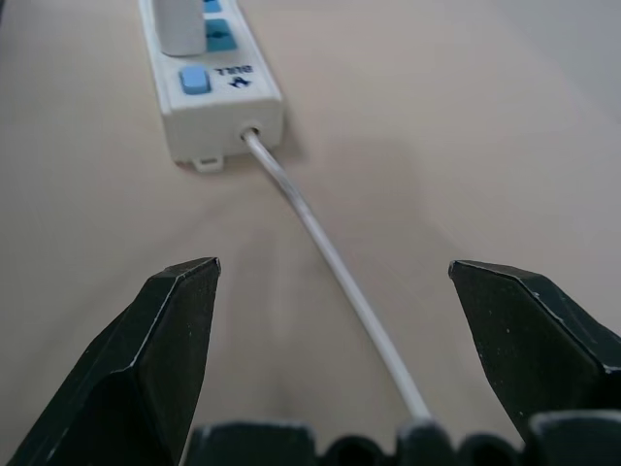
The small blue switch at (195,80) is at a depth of 178 millimeters.
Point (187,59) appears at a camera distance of 193 millimeters.
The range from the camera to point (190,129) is 180 millimeters.
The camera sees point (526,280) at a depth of 74 millimeters.
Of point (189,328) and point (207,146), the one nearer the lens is point (189,328).
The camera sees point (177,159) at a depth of 189 millimeters.
